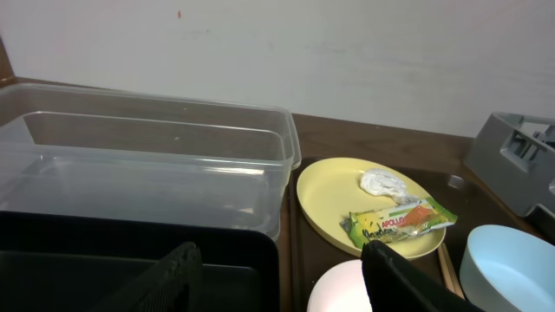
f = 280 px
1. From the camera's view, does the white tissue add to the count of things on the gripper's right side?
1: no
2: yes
2
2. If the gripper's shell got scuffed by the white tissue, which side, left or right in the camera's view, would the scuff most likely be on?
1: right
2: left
1
